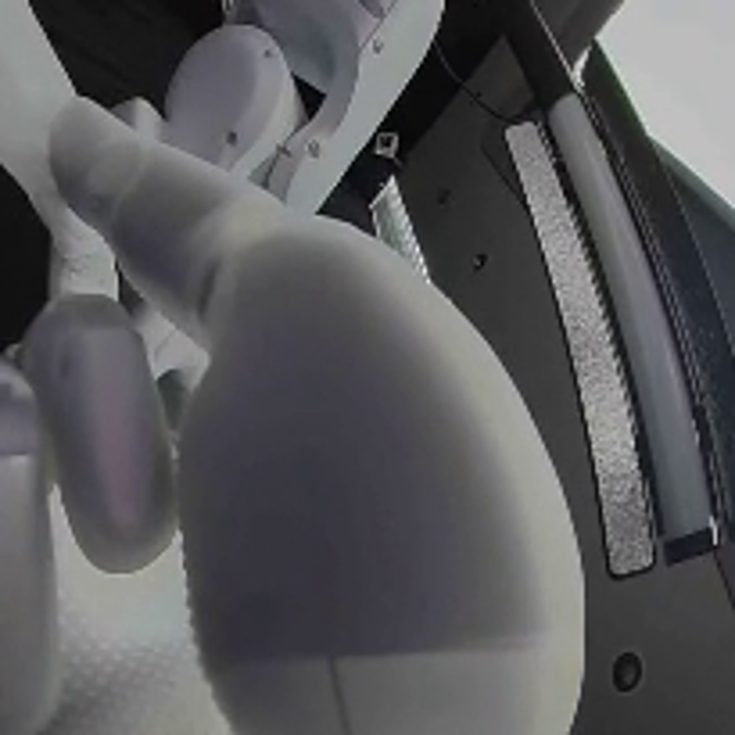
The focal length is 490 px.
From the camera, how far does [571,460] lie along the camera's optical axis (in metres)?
1.59

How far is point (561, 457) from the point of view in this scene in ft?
5.29

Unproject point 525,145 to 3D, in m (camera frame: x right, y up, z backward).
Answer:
(0.181, 0.183, -0.511)

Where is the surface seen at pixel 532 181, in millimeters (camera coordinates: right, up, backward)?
(179, 146, -496)

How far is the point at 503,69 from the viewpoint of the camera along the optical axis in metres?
2.59

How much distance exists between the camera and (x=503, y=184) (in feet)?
7.72

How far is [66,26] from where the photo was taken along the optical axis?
1.29 m

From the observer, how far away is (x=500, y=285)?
211.6cm

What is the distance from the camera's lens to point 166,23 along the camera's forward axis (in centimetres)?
205.9

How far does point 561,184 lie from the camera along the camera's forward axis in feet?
1.60

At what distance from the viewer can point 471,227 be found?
7.818ft
